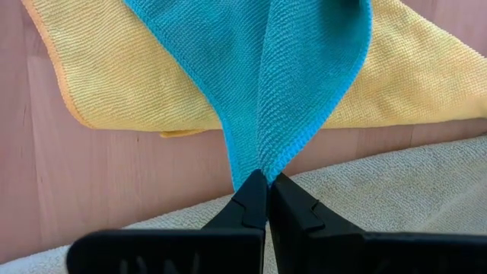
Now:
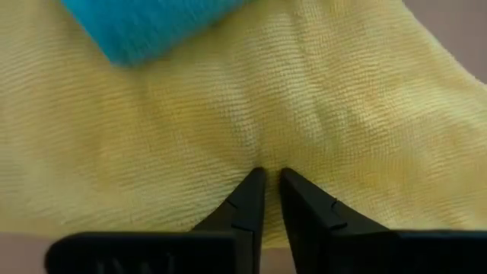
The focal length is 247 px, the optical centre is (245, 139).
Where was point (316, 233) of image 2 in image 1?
on the gripper
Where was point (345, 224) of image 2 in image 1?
on the gripper
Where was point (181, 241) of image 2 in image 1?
on the gripper
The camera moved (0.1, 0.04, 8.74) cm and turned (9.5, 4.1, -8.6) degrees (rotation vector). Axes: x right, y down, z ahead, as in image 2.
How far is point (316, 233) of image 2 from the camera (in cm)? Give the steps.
Same point in image 1: it moves with the camera, so can't triangulate
Depth ≈ 5.8 cm
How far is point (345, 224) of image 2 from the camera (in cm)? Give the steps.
Same point in image 1: it moves with the camera, so can't triangulate
Depth ≈ 6.1 cm
